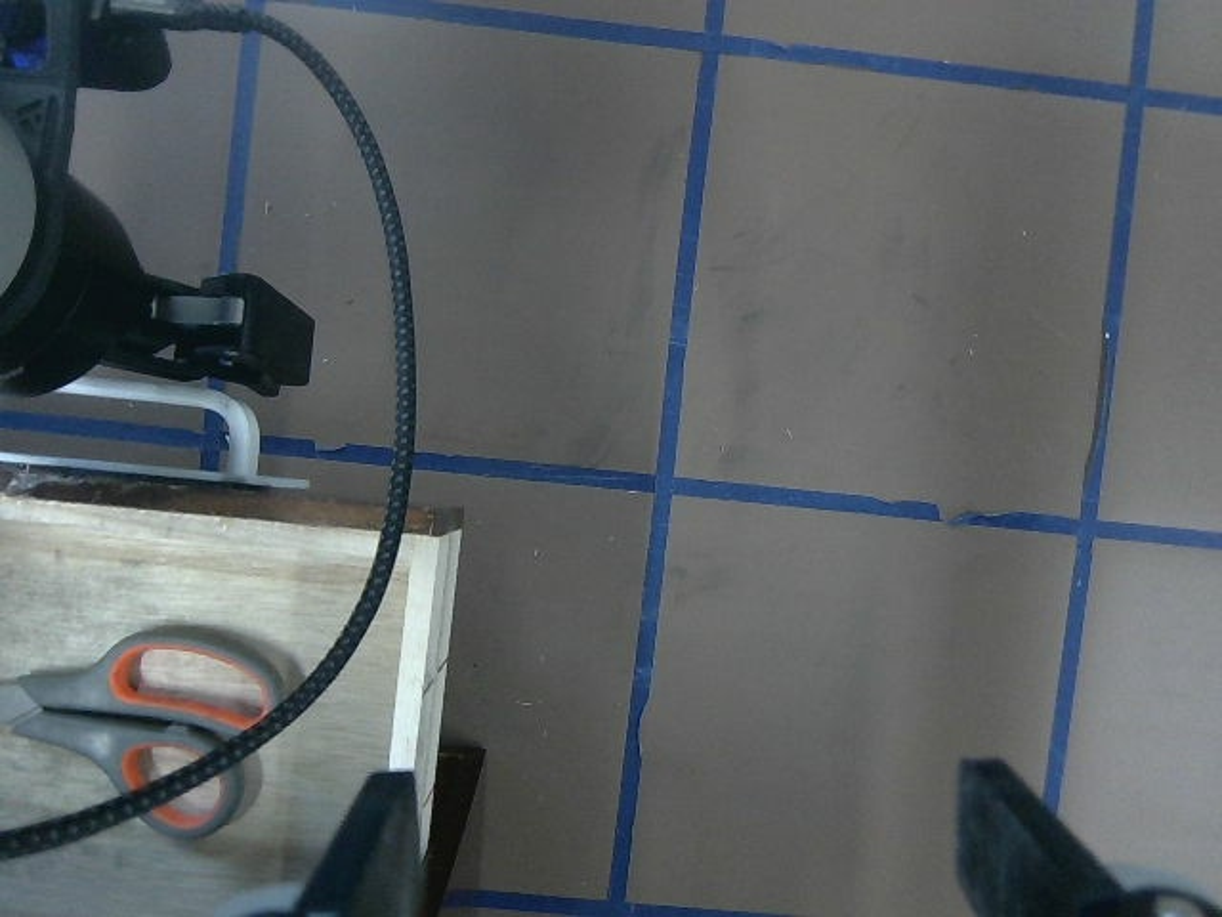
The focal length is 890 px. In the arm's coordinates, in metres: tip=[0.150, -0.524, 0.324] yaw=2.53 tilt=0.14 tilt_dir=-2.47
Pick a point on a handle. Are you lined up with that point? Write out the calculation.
Handle: at (111, 686)
Where the gripper would land: (616, 575)
Error right in the image ≈ -0.211 m
Error up in the image ≈ -0.025 m
Image right, in the arm's axes = (cos(yaw), sin(yaw)) = (cos(2.53), sin(2.53)) = (-0.819, 0.574)
Image up, in the arm's axes = (-sin(yaw), cos(yaw)) = (-0.574, -0.819)
Move = error right × image right + error up × image up = -0.211 × (-0.819, 0.574) + (-0.025) × (-0.574, -0.819) = (0.187, -0.101) m
New position = tip + move = (0.150, -0.524) + (0.187, -0.101) = (0.337, -0.625) m
Distance to move = √(0.187² + (-0.101)²) = 0.213 m
Lined up (within 0.02 m)? 0.213 ≥ 0.02, so no
